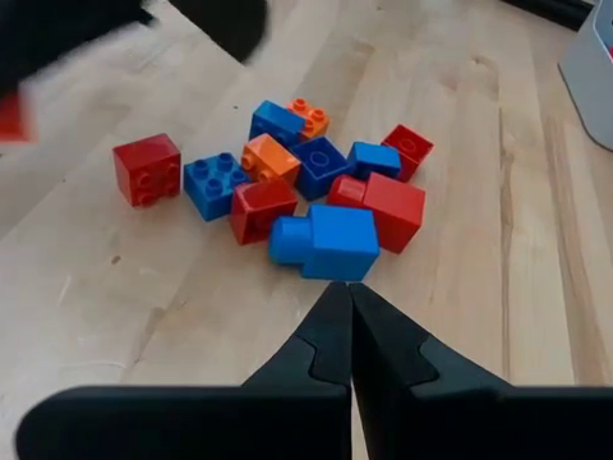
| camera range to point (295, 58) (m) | 0.38 |
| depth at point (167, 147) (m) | 0.23 |
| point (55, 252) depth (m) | 0.21 |
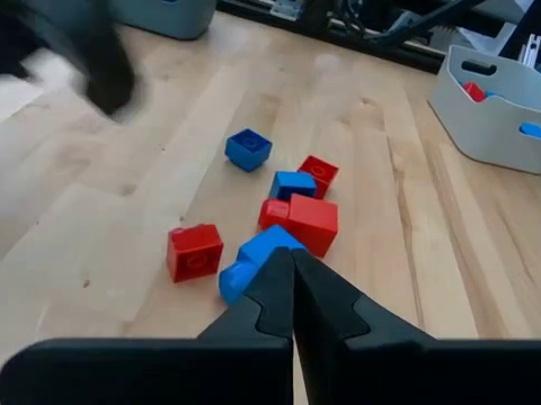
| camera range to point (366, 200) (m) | 0.36 |
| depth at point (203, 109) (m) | 0.41 |
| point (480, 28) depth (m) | 1.00 |
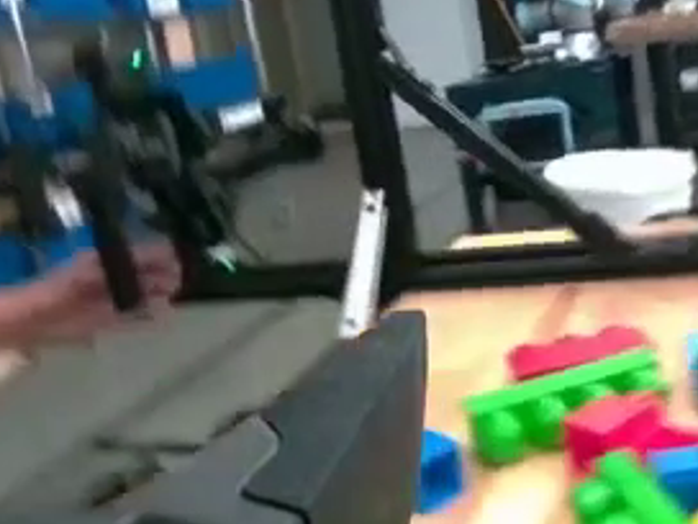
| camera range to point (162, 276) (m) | 0.90 |
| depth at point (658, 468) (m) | 0.40 |
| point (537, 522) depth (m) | 0.43 |
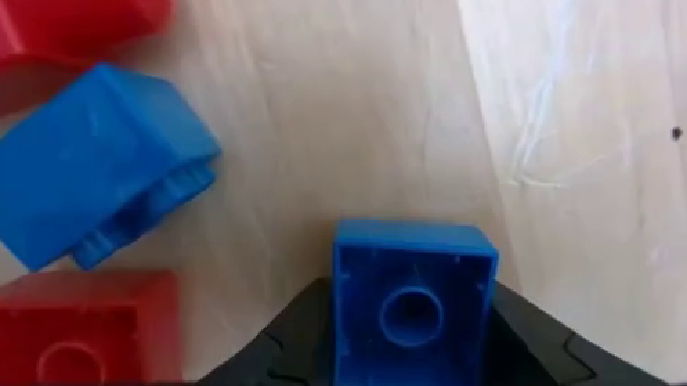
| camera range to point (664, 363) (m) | 0.11 |
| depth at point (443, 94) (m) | 0.10 |
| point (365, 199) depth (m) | 0.10 |
